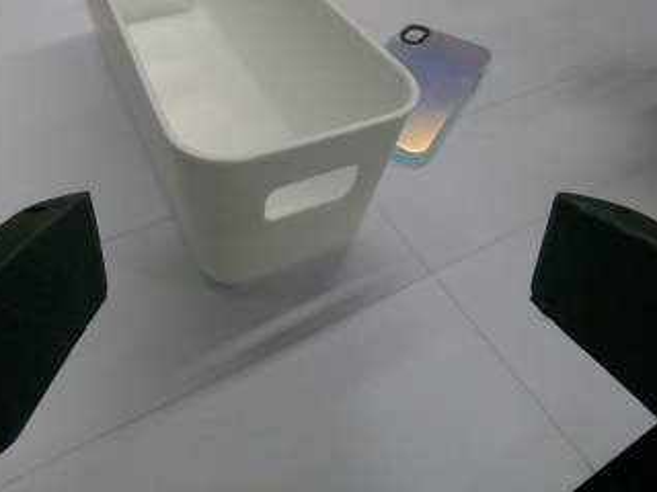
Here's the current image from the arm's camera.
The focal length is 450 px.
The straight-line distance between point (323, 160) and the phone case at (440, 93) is 20.3 cm.
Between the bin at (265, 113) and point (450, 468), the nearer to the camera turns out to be point (450, 468).
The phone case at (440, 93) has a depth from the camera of 32.8 cm.
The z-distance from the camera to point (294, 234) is 19.9 cm.
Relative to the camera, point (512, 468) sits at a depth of 19.1 cm.
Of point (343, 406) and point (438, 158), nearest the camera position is point (343, 406).
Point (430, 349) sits 21.6 cm from the camera.
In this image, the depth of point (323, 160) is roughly 16.1 cm.
